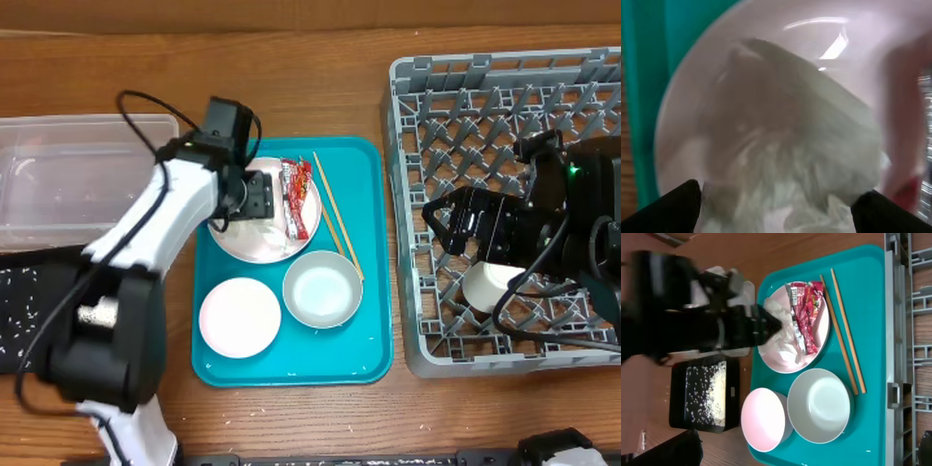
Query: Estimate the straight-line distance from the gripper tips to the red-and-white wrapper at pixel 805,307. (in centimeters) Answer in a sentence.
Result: From the end effector fingertips to the red-and-white wrapper at pixel 805,307 it is 34.5 cm.
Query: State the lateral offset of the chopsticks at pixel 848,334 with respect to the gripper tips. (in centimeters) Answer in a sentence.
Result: Measured sideways from the fingers, the position of the chopsticks at pixel 848,334 is 6.7 cm right.
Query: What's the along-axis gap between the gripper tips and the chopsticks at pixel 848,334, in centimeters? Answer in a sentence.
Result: The approach-axis offset between the TCP and the chopsticks at pixel 848,334 is 30.9 cm.
